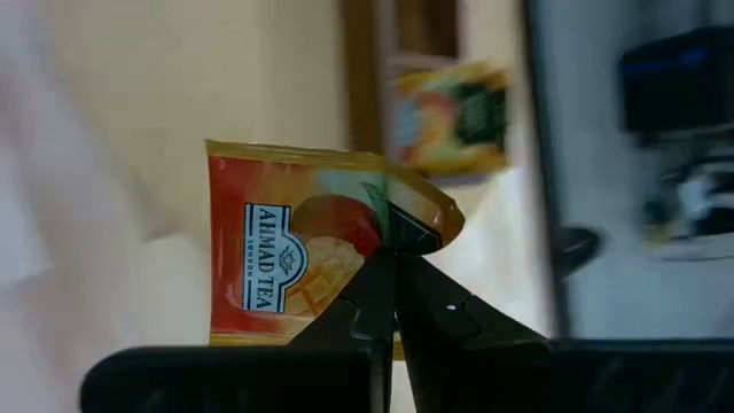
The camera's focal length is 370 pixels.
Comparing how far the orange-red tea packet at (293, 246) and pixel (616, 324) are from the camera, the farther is pixel (616, 324).
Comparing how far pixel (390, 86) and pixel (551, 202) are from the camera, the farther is pixel (551, 202).
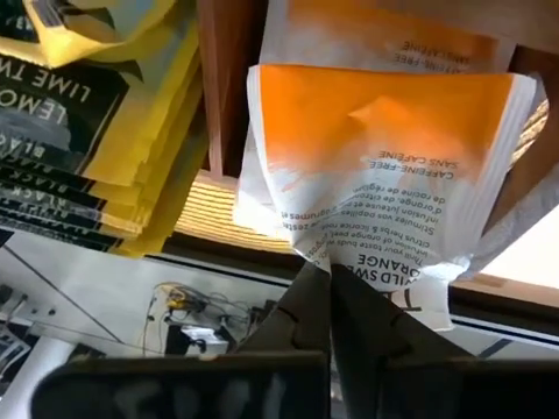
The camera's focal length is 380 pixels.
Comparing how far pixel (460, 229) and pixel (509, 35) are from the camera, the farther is pixel (460, 229).
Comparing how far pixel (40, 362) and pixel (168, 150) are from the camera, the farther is pixel (40, 362).
